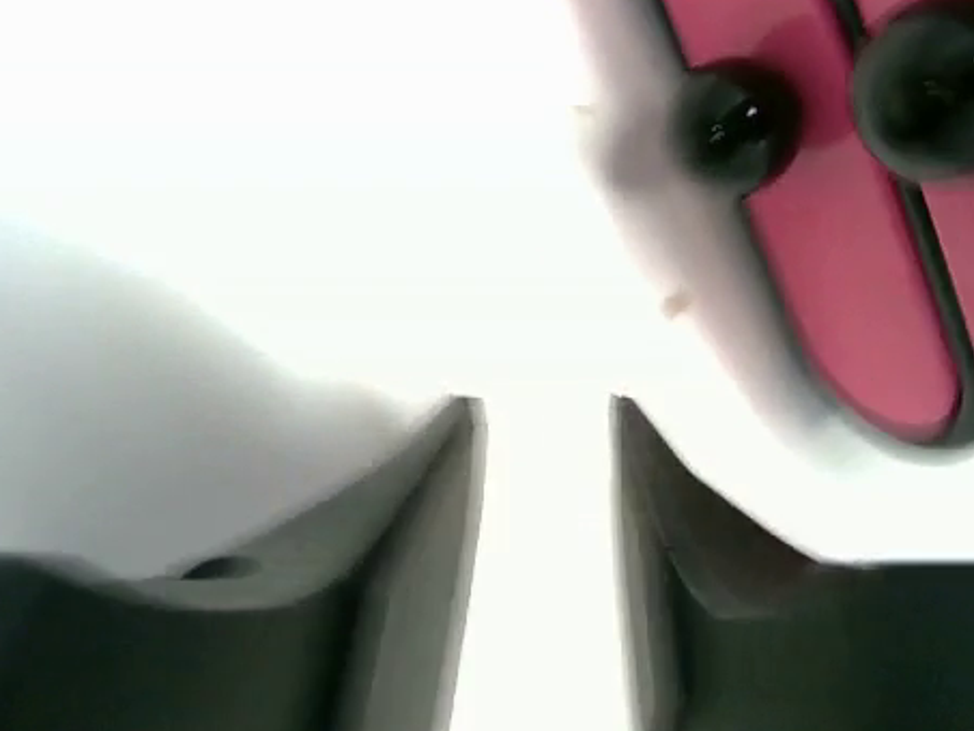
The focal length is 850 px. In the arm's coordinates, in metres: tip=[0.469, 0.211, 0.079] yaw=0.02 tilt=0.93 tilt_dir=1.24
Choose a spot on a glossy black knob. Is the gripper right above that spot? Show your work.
Glossy black knob: at (949, 80)
Spot straight below the gripper: (448, 384)
Offset right in the picture ≈ 0.048 m
Offset up in the picture ≈ 0.055 m
Picture right, in the arm's axes = (cos(yaw), sin(yaw)) = (cos(0.02), sin(0.02)) = (1.000, 0.020)
Picture up, in the arm's axes = (-sin(yaw), cos(yaw)) = (-0.020, 1.000)
Move = offset right × picture right + offset up × picture up = 0.048 × (1.000, 0.020) + 0.055 × (-0.020, 1.000) = (0.047, 0.056) m
New position = tip + move = (0.469, 0.211) + (0.047, 0.056) = (0.516, 0.267) m
Length of the move = √(0.047² + 0.056²) = 0.073 m
Lined up (within 0.02 m)? 0.073 ≥ 0.02, so no
